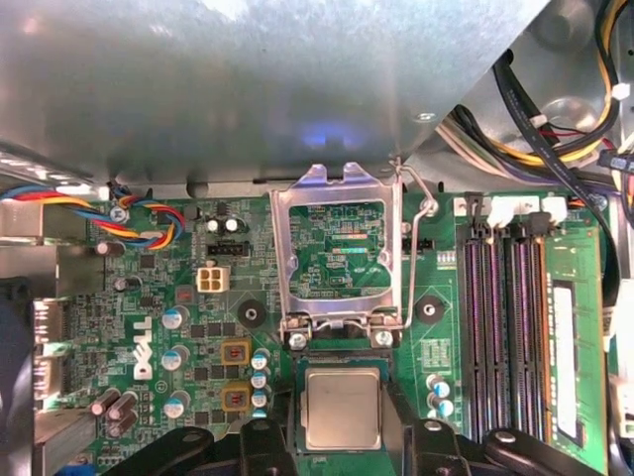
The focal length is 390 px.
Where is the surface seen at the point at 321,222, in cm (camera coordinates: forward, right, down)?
(16.7, 0.2, -0.9)

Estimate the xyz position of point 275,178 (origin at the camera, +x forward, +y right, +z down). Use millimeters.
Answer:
(171, -18, -28)

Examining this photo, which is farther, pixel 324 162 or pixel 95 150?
pixel 324 162

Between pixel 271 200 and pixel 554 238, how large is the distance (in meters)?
0.109

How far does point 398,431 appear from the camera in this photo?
0.414 ft

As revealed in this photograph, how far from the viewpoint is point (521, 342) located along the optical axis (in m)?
0.159

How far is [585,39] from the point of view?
183mm

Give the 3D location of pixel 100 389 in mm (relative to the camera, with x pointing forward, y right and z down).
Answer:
(163, -91, 61)

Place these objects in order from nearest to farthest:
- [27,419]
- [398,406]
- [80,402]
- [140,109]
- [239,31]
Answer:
[239,31] < [140,109] < [27,419] < [398,406] < [80,402]

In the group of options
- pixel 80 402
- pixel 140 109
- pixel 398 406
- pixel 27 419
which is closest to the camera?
pixel 140 109

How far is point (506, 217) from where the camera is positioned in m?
0.150

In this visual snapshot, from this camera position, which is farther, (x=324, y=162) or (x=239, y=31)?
(x=324, y=162)

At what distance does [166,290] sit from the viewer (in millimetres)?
165

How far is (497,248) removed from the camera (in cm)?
16.2

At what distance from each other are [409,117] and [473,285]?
0.292 ft

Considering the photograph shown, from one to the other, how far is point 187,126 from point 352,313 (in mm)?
95

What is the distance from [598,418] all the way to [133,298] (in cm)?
17.8

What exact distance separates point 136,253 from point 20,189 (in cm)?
7.7

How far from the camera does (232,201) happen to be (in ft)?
0.548

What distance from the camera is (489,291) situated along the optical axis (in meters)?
0.161

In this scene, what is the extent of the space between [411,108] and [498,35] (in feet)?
0.106

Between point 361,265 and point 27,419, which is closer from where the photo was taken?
point 27,419

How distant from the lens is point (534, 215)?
0.146 m
